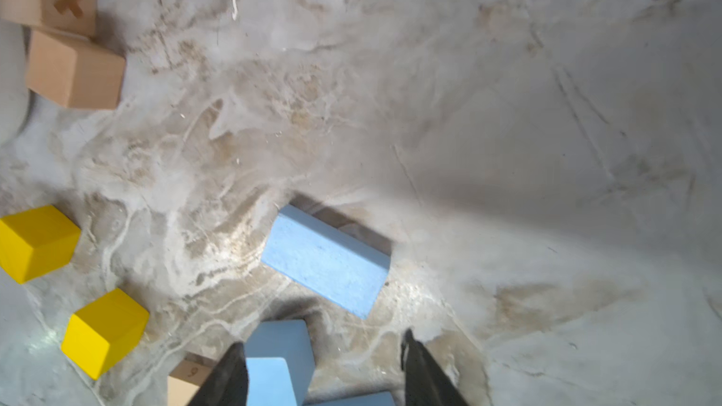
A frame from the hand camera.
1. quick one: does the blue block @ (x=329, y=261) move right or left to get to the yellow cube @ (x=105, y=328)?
left
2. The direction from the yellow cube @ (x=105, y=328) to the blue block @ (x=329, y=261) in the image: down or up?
up
